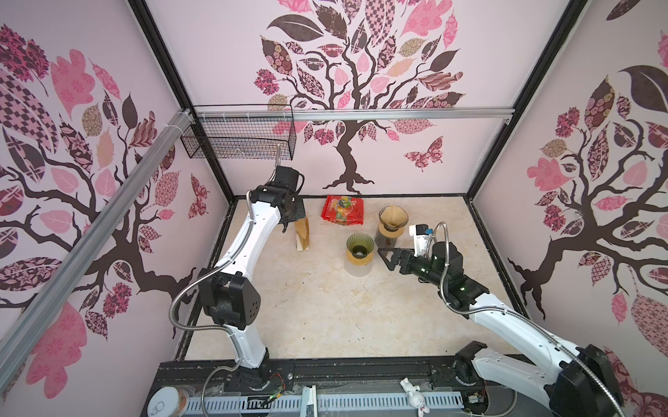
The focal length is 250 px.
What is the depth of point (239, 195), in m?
1.268
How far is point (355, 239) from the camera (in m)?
0.915
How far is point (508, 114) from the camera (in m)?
0.955
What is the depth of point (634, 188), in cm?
58.5
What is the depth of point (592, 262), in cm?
68.5
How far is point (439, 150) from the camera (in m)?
1.115
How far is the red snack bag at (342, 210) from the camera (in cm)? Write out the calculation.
Opposite edges: (321, 210), (363, 210)
Physical span ≈ 18.6 cm
Apparent span = 363 − 321 = 42 px
Depth = focal length × physical span / apparent span = 250 × 18.6 / 42 = 110.7 cm
